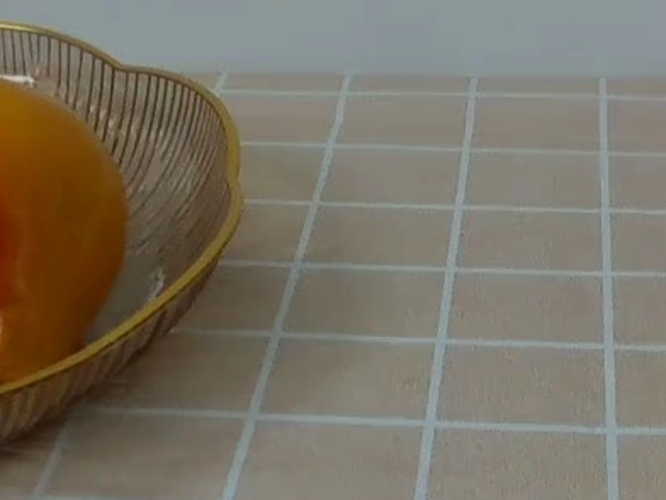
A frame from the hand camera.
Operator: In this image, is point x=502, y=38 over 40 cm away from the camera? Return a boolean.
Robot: true
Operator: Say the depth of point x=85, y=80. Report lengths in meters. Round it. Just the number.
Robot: 0.52
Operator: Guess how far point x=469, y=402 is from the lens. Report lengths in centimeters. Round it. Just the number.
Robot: 42
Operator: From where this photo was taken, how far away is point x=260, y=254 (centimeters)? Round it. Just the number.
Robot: 49
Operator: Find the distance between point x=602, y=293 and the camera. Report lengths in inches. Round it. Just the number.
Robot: 18
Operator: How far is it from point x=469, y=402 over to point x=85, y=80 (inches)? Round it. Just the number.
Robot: 7
